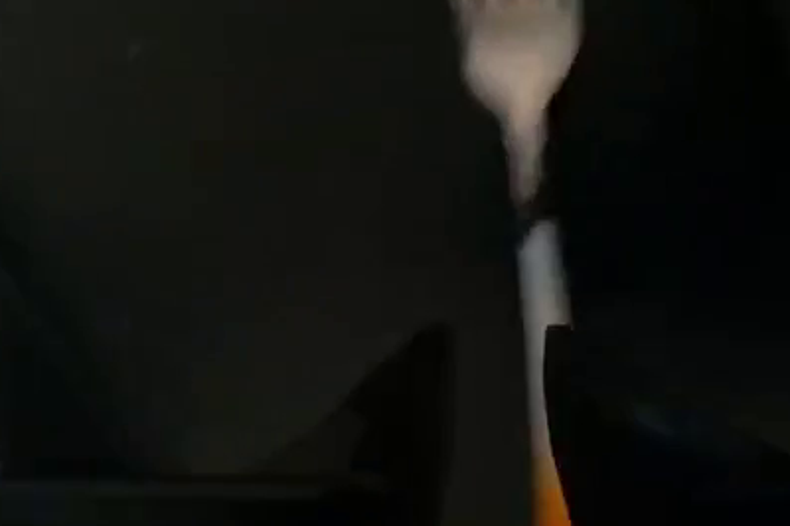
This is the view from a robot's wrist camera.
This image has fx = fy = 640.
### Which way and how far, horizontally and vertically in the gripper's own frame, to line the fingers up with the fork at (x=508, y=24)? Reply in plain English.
To line the gripper up with the fork at (x=508, y=24) in its own frame, it should move 1 millimeter right and 54 millimeters up.

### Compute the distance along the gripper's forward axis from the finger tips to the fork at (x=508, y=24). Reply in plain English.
Depth-wise, along the approach, the fork at (x=508, y=24) lies in front of the fingers by 28 millimeters.

